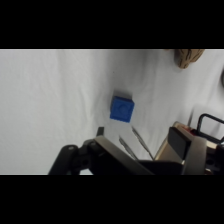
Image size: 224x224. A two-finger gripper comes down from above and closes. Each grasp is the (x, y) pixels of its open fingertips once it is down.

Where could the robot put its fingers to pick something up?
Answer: [[107, 105], [134, 111]]

